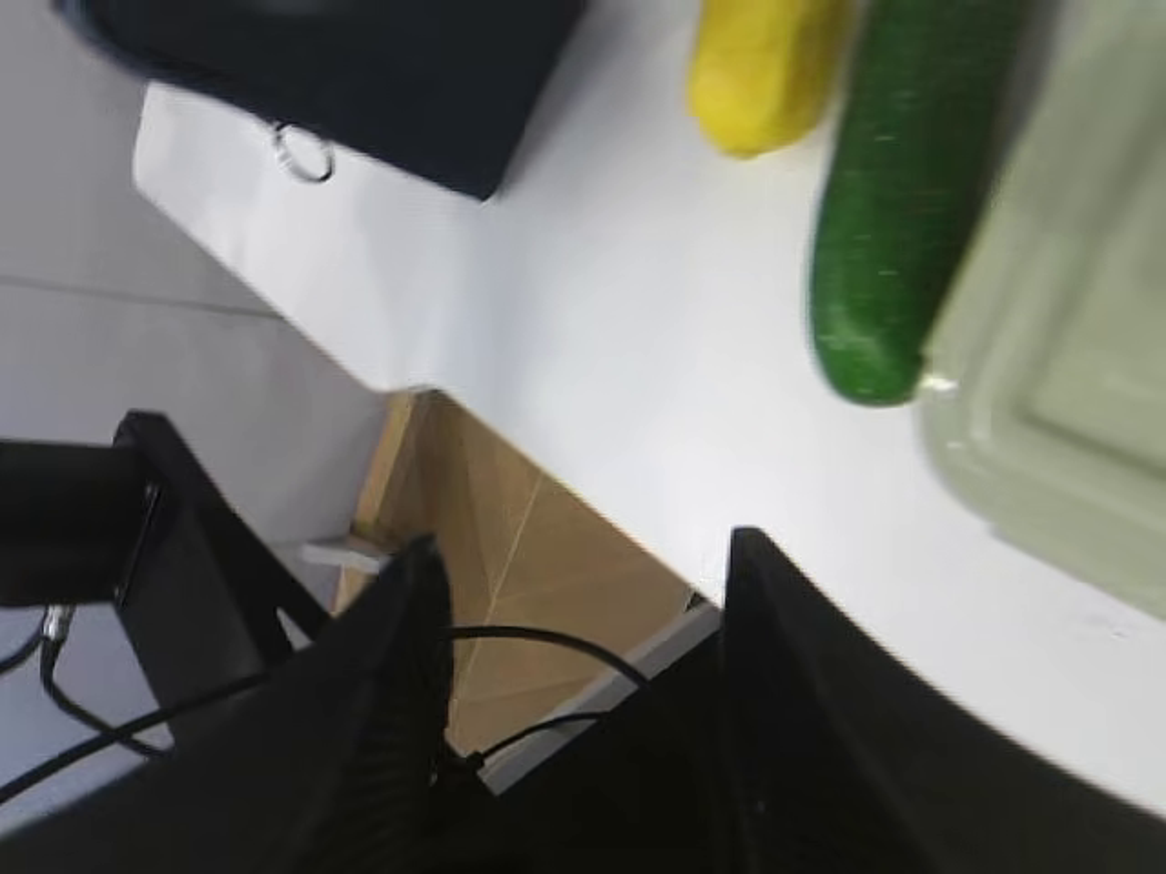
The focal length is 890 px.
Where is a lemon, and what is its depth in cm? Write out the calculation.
Location: (767, 73)
Edges: (687, 80), (833, 80)
Size in pixels = 833 - 687 = 146 px
Actual size ≈ 4.6 cm
Depth = focal length · actual size / size in pixels = 890 · 4.6 / 146 = 28.0 cm
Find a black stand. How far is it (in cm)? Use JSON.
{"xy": [166, 547], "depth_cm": 58.0}
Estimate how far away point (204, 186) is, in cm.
66.2
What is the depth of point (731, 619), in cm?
10.8
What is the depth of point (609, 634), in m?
1.388
